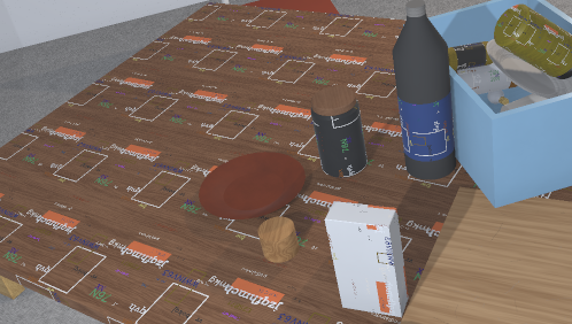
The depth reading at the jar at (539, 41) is 3.9 ft.
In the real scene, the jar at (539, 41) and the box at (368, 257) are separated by 1.6 ft, point to point.
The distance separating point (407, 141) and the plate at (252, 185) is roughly 1.0 ft.
